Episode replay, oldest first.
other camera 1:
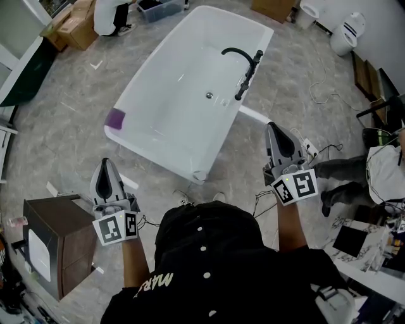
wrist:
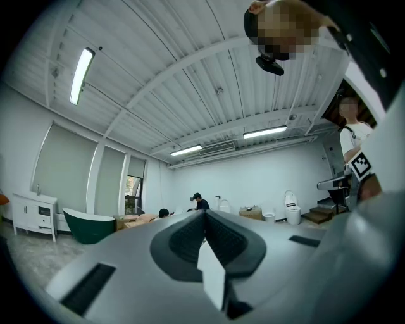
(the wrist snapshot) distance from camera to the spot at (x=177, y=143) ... 2.82 m
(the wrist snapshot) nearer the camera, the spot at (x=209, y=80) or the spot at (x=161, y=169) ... The spot at (x=209, y=80)
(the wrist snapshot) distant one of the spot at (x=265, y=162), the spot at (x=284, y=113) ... The spot at (x=265, y=162)
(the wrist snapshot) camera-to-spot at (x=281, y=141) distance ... 2.63 m
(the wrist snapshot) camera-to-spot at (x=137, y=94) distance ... 1.21 m
